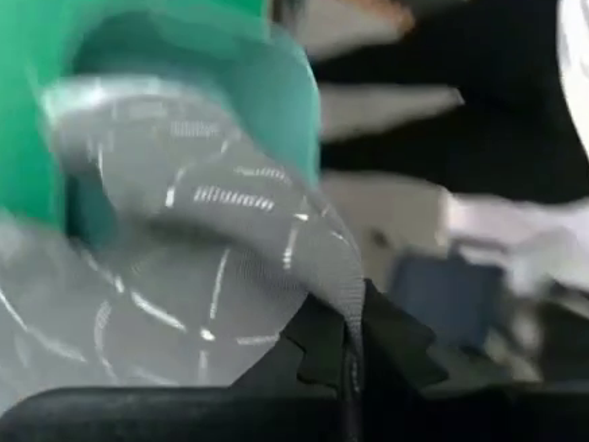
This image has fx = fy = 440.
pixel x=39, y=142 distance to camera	357 mm
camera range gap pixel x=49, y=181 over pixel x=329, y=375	302 mm
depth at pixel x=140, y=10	317 mm
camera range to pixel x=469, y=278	1082 mm
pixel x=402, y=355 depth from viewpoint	66 mm
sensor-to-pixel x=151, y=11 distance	322 mm
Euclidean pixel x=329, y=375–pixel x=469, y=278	1116 mm
